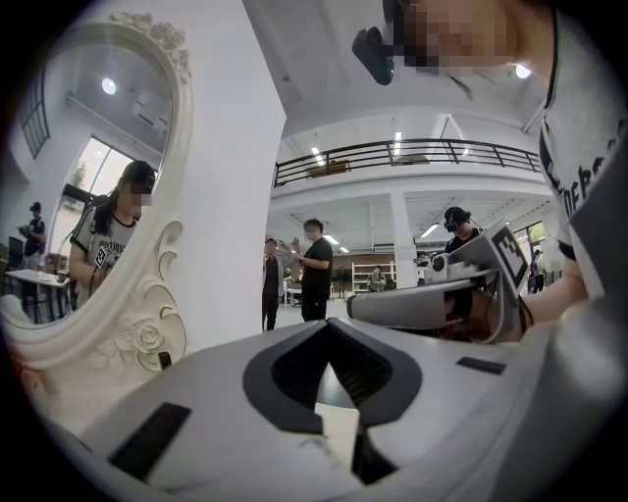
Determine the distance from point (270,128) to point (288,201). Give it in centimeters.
247.0 cm.
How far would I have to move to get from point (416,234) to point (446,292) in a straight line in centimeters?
448.0 cm.
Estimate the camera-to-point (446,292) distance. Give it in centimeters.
9.1 cm.
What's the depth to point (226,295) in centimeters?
38.2 cm.
